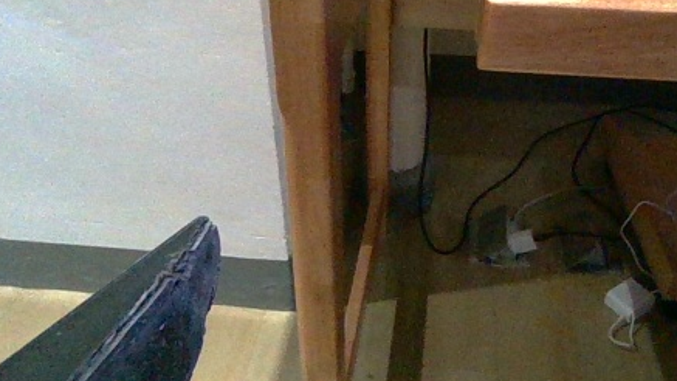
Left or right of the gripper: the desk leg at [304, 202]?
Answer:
left
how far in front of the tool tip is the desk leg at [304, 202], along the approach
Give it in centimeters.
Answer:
30.1
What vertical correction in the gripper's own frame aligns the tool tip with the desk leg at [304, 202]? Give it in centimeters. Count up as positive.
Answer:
-22.5
